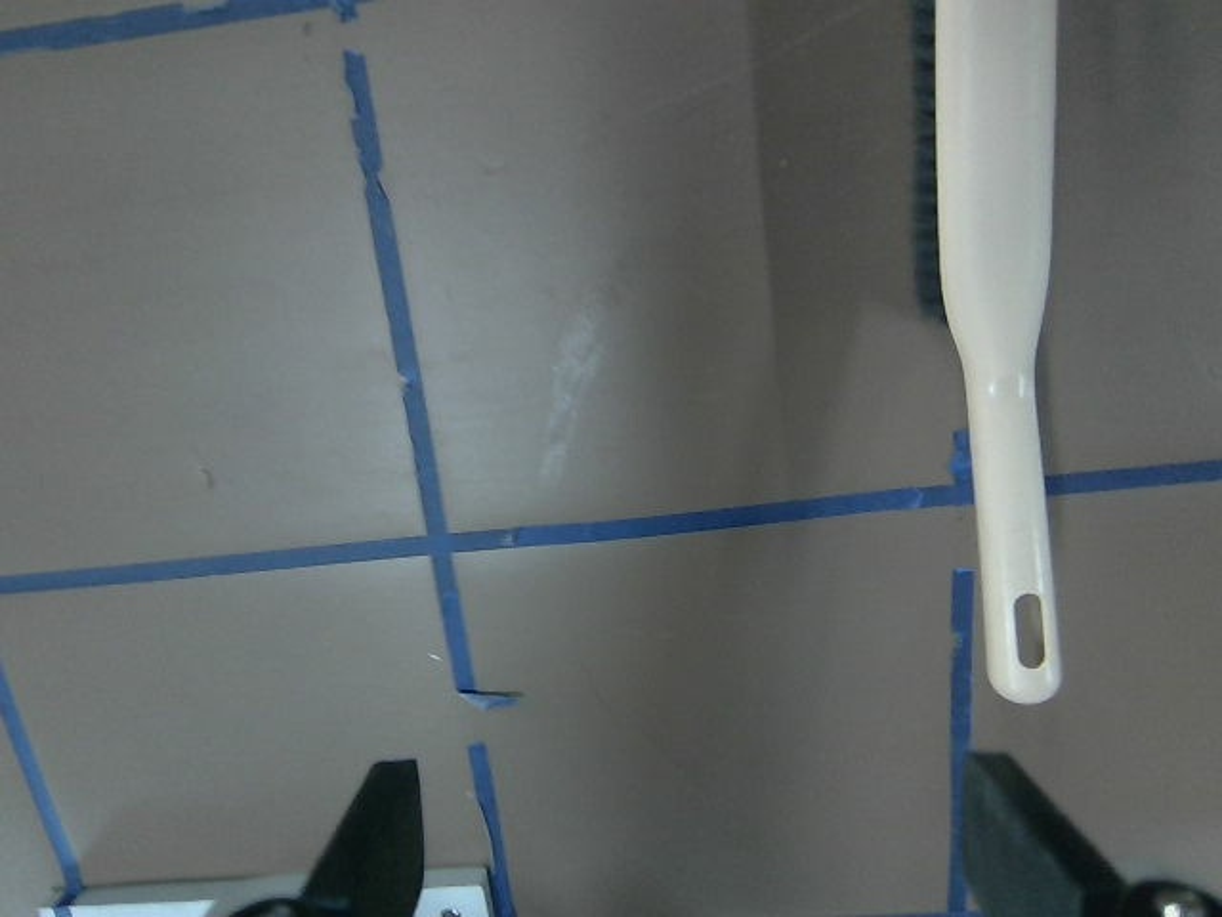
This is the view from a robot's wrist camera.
| the handle near (1007,467) estimated length | 13 cm |
| depth to the handle near (1007,467) | 34 cm |
